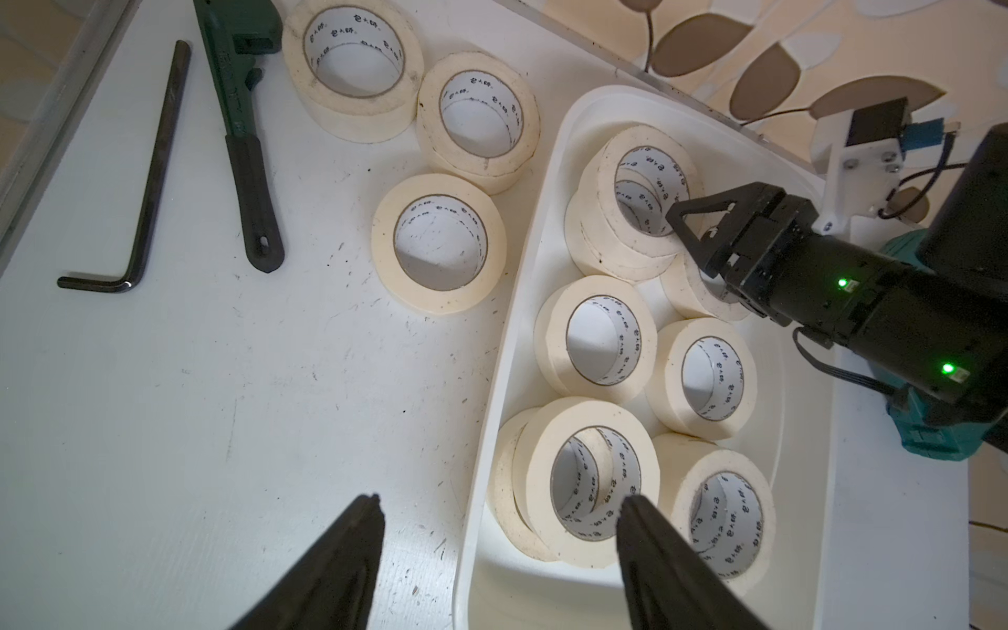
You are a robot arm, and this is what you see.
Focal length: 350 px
**Estimate how far from the lens the green pipe wrench is. [mm] Just the number.**
290

**Estimate how far from the lens the black handle at pixel (260, 230) is. [mm] Just the number.**
285

**Estimate how far from the lens the cream masking-tape roll at pixel (439, 239) is. [mm] Just the number.**
338

**Is the cream masking-tape roll at pixel (439, 239)'s width bigger than 90 mm?**
yes

